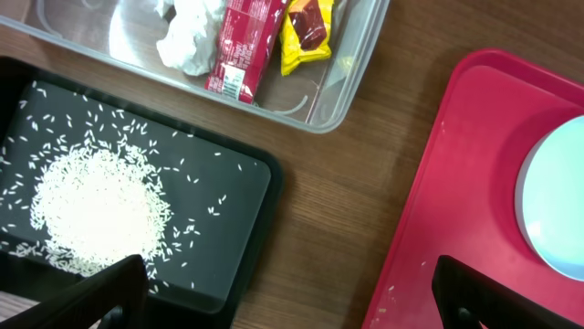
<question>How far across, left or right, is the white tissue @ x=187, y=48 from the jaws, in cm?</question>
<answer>Left by 8.5 cm.</answer>
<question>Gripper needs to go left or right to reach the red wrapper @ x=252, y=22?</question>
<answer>Left.</answer>
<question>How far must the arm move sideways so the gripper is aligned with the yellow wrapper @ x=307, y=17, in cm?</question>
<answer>Right by 1.3 cm.</answer>
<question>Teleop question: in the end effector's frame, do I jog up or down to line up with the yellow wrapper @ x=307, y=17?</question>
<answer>Up.</answer>
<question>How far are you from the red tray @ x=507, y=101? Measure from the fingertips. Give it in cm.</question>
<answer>35.1 cm.</answer>
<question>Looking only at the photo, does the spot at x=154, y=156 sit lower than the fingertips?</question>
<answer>No.</answer>
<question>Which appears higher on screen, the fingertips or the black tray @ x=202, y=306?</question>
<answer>The fingertips.</answer>
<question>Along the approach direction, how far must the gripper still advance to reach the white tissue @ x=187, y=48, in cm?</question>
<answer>18.6 cm.</answer>
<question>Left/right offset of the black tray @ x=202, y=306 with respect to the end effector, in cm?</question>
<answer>Left by 9.1 cm.</answer>
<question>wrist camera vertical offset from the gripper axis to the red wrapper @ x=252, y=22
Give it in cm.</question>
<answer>Up by 7.1 cm.</answer>
